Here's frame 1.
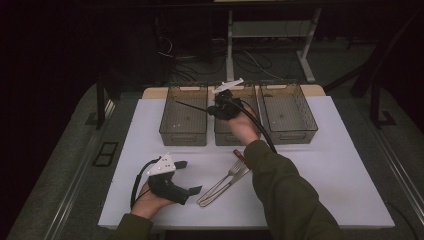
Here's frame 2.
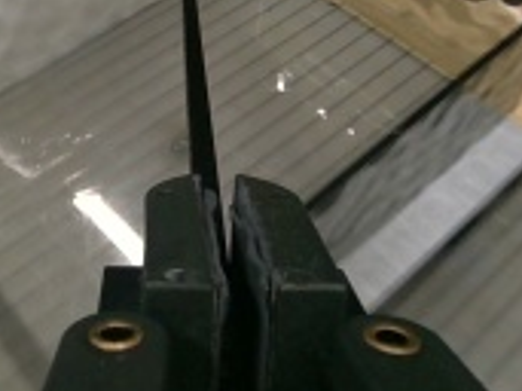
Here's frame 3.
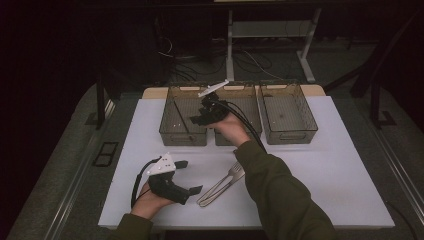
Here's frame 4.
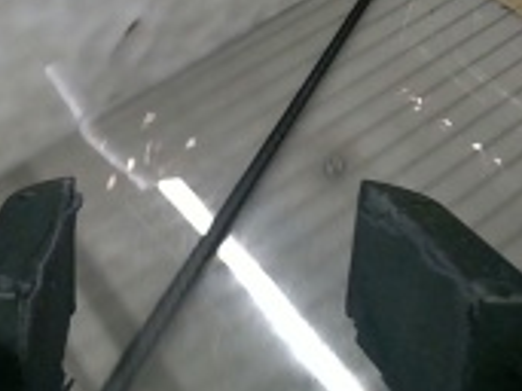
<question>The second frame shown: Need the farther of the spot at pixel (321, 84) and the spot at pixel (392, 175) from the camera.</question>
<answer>spot at pixel (321, 84)</answer>
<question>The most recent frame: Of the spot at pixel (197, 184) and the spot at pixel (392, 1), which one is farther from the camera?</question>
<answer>spot at pixel (392, 1)</answer>
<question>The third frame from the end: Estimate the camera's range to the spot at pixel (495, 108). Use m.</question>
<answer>0.263</answer>
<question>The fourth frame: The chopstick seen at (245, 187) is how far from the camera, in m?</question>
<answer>0.243</answer>
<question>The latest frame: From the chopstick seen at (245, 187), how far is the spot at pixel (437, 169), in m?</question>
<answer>0.069</answer>
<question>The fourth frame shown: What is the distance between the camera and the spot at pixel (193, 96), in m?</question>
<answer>0.264</answer>
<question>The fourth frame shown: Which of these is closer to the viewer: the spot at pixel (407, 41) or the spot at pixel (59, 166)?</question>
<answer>spot at pixel (59, 166)</answer>
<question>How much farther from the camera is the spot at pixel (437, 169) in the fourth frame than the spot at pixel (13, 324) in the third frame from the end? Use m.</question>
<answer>0.034</answer>
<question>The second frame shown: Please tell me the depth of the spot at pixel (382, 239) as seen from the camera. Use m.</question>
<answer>0.254</answer>
